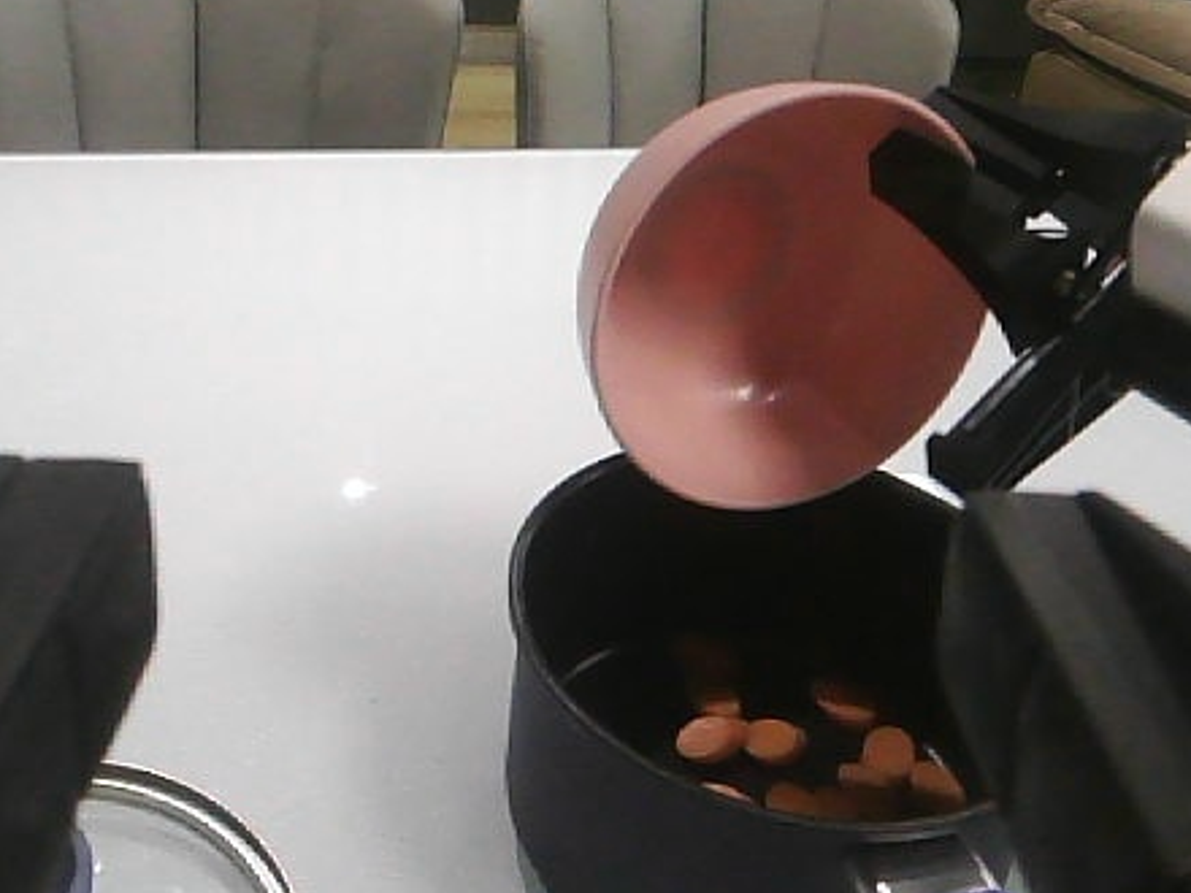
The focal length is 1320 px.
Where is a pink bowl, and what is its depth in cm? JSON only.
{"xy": [775, 328], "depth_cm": 43.2}
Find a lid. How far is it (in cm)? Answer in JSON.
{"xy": [166, 880], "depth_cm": 39.6}
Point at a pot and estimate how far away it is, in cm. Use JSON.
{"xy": [667, 867], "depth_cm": 35.1}
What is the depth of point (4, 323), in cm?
67.4
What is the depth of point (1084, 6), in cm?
187.3
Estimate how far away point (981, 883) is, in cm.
32.8
